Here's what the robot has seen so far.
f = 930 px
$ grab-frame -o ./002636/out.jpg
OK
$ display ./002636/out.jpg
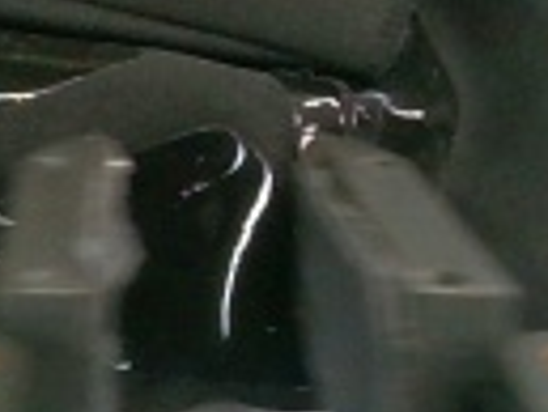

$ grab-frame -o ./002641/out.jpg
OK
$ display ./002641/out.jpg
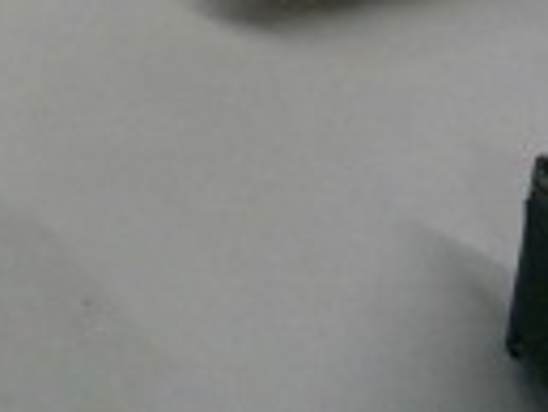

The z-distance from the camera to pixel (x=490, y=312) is 115 millimeters.
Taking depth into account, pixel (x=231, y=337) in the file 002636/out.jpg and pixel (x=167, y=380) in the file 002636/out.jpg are 8 millimeters apart.
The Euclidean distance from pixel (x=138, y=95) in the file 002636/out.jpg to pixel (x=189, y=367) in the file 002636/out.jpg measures 28 millimeters.
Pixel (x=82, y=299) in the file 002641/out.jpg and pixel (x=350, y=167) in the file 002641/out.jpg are 38 millimeters apart.
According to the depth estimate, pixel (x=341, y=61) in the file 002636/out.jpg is 105 millimeters from the camera.
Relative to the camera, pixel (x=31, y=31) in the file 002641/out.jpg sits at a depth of 124 millimeters.
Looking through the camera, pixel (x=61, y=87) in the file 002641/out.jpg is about 120 millimeters away.
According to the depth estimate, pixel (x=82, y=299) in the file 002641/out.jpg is 107 millimeters from the camera.
